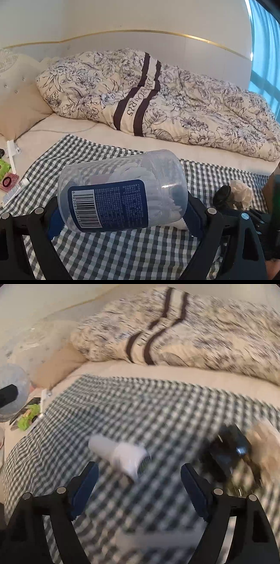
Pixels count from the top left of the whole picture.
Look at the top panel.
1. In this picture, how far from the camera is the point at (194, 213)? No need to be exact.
8 centimeters.
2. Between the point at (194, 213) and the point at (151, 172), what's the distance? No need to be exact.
4 centimeters.
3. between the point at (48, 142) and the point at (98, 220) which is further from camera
The point at (48, 142).
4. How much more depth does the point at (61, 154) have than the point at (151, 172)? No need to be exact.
27 centimeters.
